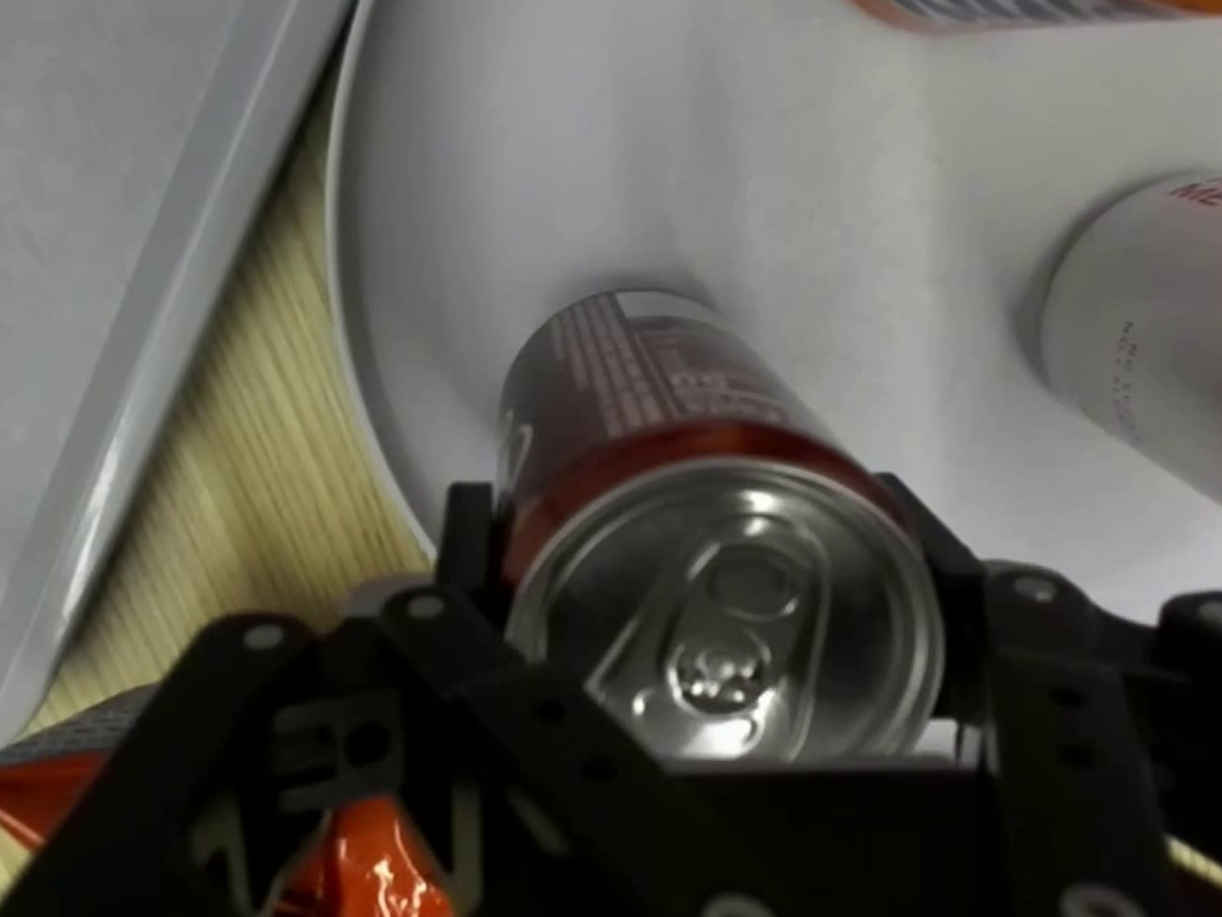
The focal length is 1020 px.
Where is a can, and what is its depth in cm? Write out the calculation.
Position in the image: (714, 567)
Edges: (509, 529), (903, 521)
Span in pixels = √((903 - 509)² + (529 - 521)²) = 394 px
Real span ≈ 5.2 cm
Depth = focal length · real span / span in pixels = 1020 · 5.2 / 394 = 13.5 cm
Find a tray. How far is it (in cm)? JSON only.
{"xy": [634, 117], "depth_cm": 21.0}
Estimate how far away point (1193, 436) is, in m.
0.175
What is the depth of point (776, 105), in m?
0.209
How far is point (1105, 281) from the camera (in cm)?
20.1
